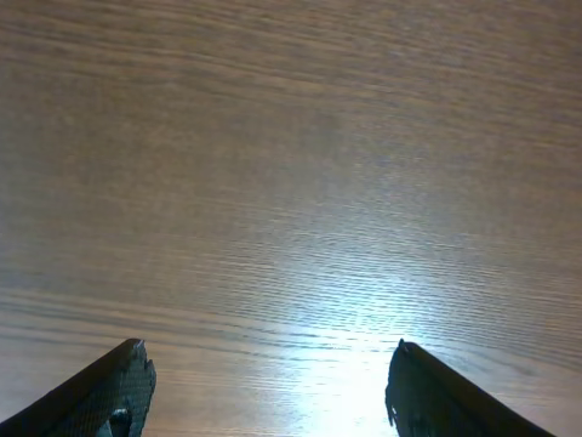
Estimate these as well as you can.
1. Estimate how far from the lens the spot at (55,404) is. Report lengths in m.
I'd estimate 0.060 meters.
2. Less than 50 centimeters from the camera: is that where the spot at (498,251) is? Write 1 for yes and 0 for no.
1
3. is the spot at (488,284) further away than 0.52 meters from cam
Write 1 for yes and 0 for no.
0
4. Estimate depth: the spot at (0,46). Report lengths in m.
About 0.190 meters.
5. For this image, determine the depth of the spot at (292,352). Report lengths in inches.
Close to 10.7 inches.
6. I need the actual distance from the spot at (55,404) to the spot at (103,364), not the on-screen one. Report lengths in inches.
Just about 0.6 inches.
